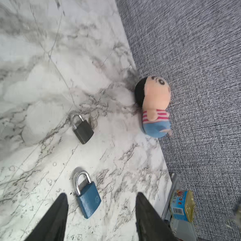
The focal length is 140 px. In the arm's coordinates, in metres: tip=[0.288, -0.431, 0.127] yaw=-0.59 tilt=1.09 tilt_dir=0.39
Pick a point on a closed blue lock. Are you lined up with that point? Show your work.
Closed blue lock: at (88, 198)
Where the gripper would land if lowered vertically: (99, 201)
Error right in the picture: about 0.084 m, after correcting for the viewing angle (in raw pixels, the point is left of the landing spot)
Error up in the picture: about -0.014 m, after correcting for the viewing angle (in raw pixels, the point is above the landing spot)
Picture right, in the arm's axes = (cos(yaw), sin(yaw)) = (cos(-0.59), sin(-0.59)) = (0.831, -0.556)
Picture up, in the arm's axes = (-sin(yaw), cos(yaw)) = (0.556, 0.831)
Move = error right * picture right + error up * picture up = 0.084 * (0.831, -0.556) + (-0.014) * (0.556, 0.831) = (0.062, -0.058) m
Goal = tip + move = (0.288, -0.431) + (0.062, -0.058) = (0.350, -0.489) m
Length of the move = sqrt(0.062^2 + (-0.058)^2) = 0.085 m
Lined up (within 0.02 m)? 0.085 >= 0.02, so no
